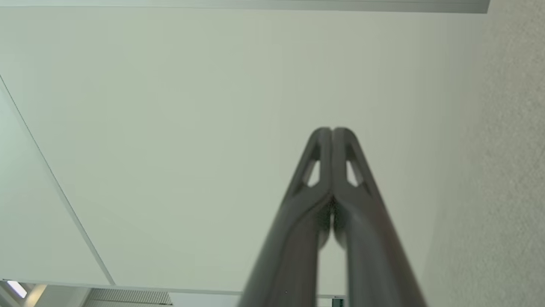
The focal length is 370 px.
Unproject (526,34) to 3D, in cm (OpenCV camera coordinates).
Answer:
(19.1, -8.9, 24.1)

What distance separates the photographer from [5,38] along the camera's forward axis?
2.645 feet

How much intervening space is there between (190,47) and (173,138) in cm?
24.9

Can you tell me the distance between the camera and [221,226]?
1.115m

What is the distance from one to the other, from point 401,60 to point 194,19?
403 mm

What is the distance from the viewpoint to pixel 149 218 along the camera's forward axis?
3.724ft

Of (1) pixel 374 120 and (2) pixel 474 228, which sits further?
(1) pixel 374 120

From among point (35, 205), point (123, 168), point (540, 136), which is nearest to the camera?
point (540, 136)

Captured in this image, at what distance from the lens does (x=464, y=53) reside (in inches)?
25.52

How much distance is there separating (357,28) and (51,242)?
3.882 feet

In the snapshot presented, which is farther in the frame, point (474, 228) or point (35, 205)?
point (35, 205)

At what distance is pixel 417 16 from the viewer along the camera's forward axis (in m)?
0.619

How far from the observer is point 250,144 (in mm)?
889

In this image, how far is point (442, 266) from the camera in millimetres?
479

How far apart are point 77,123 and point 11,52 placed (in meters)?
0.194

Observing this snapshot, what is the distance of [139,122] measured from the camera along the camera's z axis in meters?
0.900

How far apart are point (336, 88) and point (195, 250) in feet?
2.376

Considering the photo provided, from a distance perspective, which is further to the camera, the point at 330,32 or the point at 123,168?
the point at 123,168

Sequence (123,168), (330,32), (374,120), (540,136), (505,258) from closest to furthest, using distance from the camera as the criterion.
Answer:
(540,136), (505,258), (330,32), (374,120), (123,168)

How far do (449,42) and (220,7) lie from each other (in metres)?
0.436

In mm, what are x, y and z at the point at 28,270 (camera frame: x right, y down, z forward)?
(-835, 400, 1446)

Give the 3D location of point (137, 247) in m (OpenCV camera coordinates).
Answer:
(-0.408, 0.284, 1.242)

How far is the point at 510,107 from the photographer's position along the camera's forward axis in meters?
0.269
